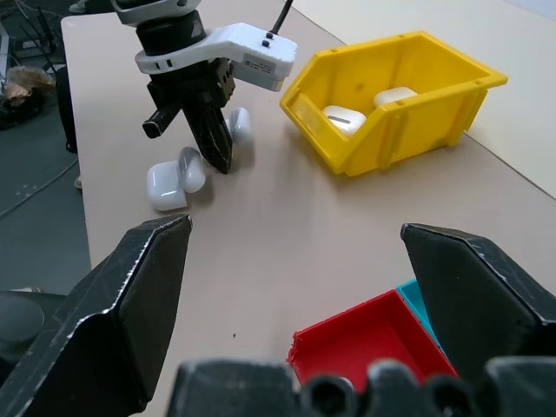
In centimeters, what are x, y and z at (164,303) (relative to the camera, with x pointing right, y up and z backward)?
(-2.4, -2.1, -7.5)

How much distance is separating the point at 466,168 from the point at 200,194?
247 mm

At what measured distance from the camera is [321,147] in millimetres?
300

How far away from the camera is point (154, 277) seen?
69 mm

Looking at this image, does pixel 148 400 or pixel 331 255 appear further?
pixel 331 255

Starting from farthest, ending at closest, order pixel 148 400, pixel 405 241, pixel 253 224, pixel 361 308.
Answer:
pixel 253 224 > pixel 361 308 > pixel 405 241 > pixel 148 400

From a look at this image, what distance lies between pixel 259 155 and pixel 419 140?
0.149 meters

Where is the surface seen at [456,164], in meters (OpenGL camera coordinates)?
(0.172, 0.041, -0.322)

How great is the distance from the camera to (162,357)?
7.3 centimetres

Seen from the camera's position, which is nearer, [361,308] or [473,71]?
[361,308]

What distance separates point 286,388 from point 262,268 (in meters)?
0.205

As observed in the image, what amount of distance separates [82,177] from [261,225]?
0.180 meters

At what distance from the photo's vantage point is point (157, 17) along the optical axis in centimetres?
23.0

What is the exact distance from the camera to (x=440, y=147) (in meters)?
0.339

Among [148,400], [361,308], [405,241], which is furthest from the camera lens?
[361,308]

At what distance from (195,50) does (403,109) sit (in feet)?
0.534

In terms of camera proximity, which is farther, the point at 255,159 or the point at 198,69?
the point at 255,159

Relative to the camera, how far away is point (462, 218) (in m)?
0.277

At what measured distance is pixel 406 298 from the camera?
210 mm

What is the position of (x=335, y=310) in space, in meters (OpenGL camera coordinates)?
(0.040, -0.067, -0.225)

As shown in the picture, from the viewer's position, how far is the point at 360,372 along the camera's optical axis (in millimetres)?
196

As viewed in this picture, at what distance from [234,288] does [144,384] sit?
17.5cm

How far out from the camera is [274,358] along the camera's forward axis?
204 millimetres
